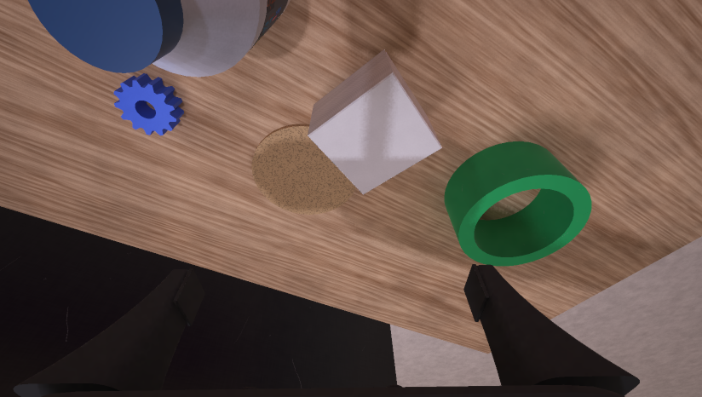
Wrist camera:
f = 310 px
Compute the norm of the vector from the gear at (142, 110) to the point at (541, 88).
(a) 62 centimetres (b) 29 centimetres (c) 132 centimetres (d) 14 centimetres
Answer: b
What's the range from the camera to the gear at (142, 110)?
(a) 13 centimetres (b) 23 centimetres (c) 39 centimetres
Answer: b
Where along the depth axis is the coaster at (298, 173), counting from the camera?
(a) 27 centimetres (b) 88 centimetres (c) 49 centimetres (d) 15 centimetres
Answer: a
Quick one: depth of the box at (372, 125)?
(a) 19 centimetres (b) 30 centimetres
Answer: a
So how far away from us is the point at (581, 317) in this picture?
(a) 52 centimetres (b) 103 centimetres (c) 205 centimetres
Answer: c
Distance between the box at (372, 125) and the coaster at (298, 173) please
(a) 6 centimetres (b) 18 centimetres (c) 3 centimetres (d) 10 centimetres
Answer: d
